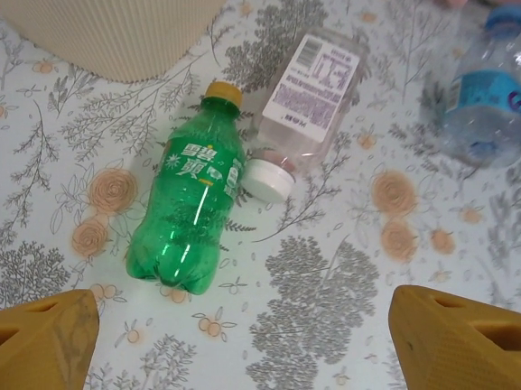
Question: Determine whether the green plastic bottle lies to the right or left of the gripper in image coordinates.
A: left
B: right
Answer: A

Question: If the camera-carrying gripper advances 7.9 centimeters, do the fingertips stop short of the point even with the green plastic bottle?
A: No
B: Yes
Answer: B

